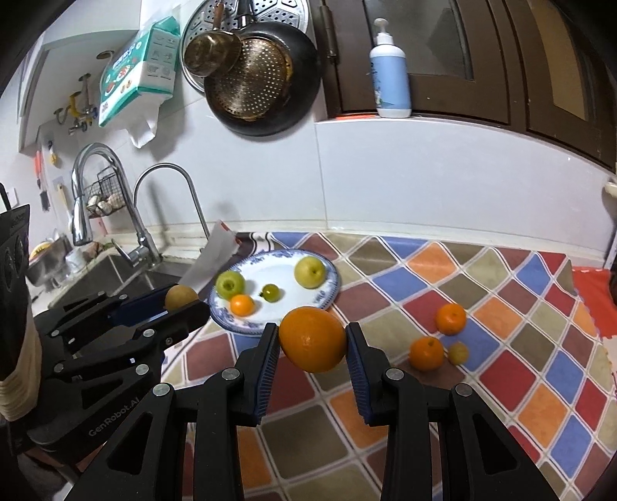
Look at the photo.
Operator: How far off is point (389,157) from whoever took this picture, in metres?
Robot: 0.349 metres
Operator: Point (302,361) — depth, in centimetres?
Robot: 10.5 centimetres
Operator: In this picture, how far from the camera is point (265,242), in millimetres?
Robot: 494 millimetres
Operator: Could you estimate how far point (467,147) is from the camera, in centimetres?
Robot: 29.0 centimetres
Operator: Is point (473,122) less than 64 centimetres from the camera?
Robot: yep
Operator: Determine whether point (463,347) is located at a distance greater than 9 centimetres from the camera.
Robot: yep
